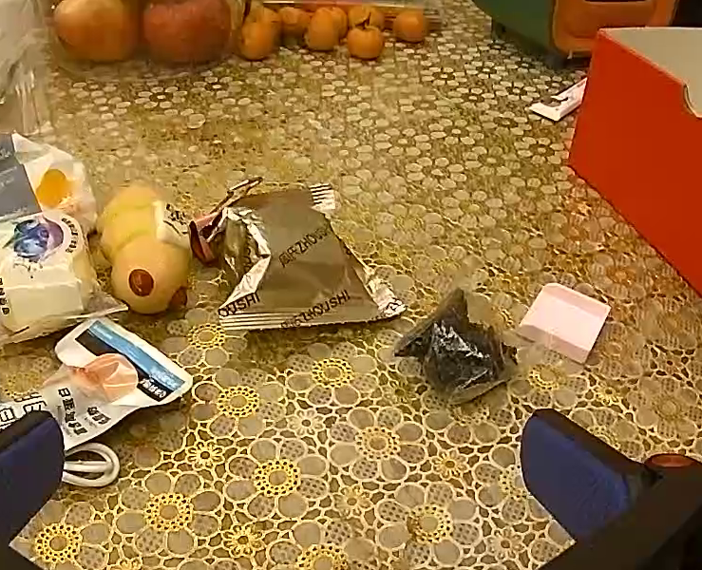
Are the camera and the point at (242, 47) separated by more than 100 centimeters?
No

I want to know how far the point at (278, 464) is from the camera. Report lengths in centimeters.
30.2 centimeters

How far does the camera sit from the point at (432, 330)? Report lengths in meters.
0.330 meters

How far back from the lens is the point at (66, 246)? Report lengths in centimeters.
33.3 centimeters

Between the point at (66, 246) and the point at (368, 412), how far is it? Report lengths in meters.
0.168 meters

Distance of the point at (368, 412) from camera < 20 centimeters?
No

